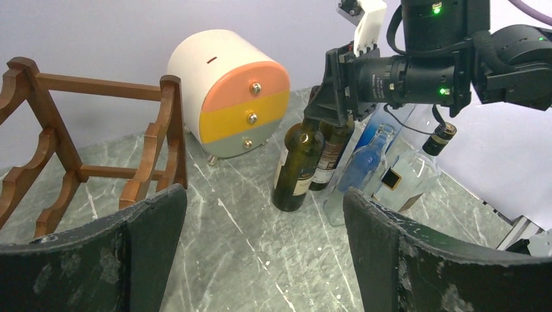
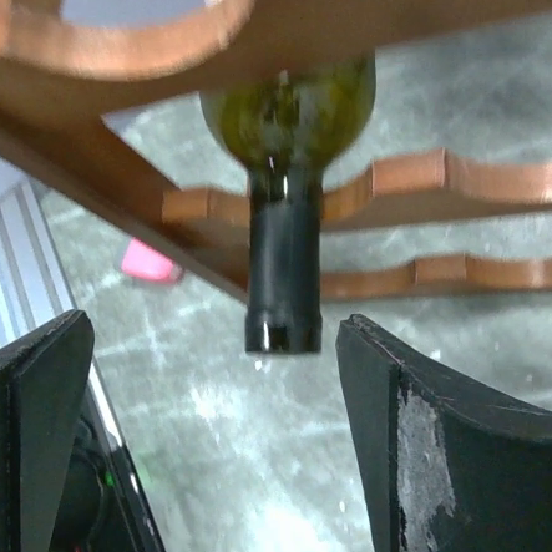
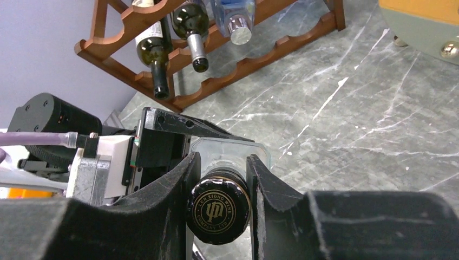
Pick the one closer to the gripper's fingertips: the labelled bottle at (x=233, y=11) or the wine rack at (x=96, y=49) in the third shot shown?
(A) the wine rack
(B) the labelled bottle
B

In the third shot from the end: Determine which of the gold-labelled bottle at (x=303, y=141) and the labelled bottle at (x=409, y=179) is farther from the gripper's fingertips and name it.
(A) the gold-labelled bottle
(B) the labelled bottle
B

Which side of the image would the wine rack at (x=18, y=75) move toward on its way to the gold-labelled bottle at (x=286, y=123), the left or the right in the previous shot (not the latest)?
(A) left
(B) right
B

